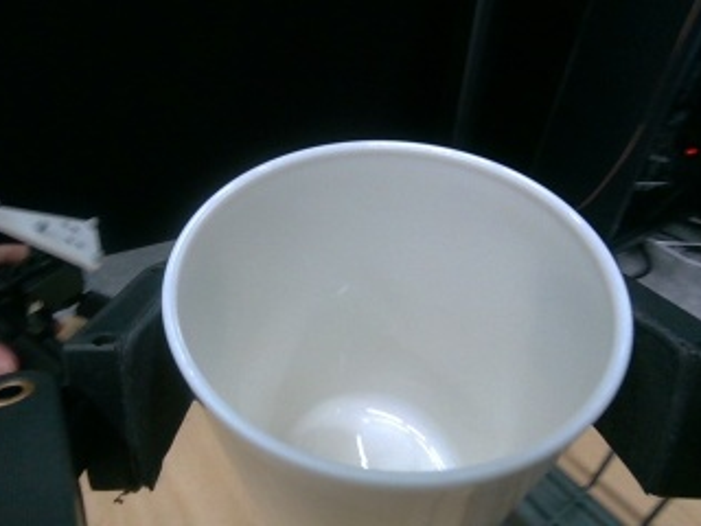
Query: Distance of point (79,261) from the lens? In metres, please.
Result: Approximately 0.286 metres.
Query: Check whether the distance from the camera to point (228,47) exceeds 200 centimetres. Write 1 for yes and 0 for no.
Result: 0
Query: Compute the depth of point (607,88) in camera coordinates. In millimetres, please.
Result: 1266 millimetres from the camera.
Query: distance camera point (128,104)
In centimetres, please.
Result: Somewhere near 101.5 centimetres.
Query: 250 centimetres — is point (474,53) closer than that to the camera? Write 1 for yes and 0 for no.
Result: 1
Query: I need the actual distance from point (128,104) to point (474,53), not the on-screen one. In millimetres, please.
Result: roughly 933 millimetres
